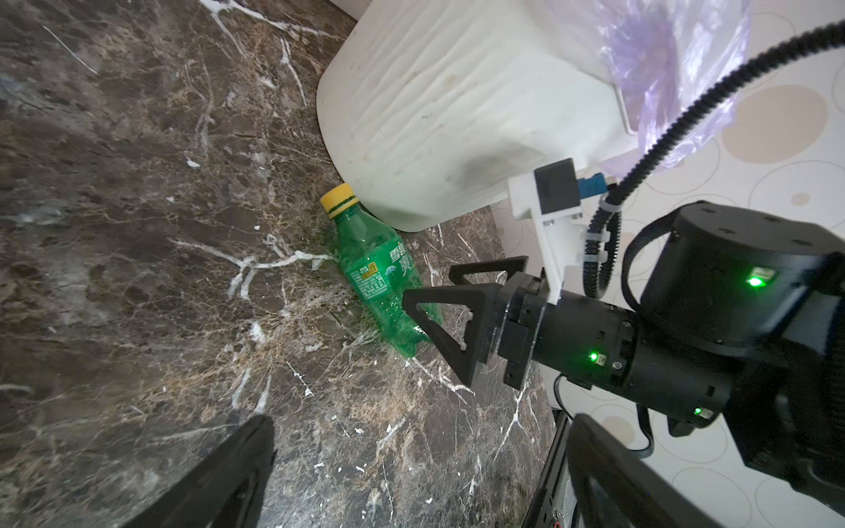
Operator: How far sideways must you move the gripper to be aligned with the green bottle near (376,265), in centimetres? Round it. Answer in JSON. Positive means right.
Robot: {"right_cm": -3}
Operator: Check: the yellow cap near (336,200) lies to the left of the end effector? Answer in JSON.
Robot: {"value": true}
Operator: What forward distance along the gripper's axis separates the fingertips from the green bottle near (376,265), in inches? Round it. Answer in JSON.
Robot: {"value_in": 7}
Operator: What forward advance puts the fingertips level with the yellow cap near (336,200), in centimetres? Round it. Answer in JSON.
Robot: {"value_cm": 19}
